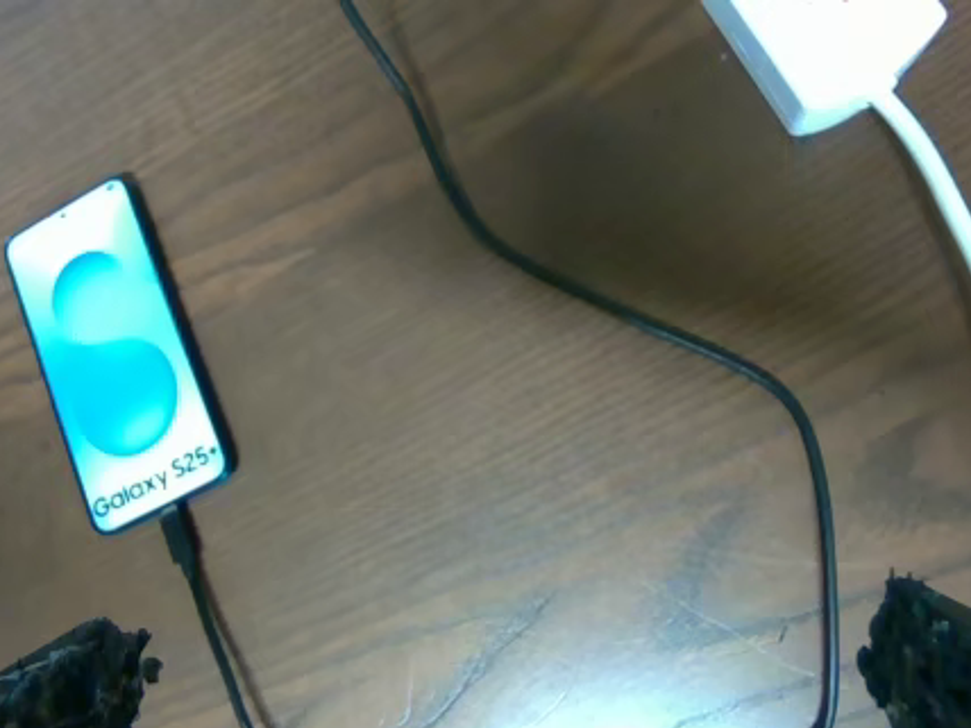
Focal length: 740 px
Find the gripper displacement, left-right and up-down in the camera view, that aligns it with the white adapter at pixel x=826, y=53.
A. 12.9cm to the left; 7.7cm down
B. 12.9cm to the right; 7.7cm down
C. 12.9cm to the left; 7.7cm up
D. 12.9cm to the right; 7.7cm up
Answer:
D
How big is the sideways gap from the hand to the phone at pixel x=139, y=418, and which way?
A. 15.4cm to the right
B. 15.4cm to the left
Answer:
B
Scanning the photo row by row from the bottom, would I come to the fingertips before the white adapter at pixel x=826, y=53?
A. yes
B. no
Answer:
A
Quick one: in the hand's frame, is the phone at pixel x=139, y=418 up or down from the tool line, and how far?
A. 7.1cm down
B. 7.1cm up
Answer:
A
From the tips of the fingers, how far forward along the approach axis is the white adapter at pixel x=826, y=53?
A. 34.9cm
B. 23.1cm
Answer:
B
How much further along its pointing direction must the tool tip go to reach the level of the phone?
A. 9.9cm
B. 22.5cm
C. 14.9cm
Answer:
B
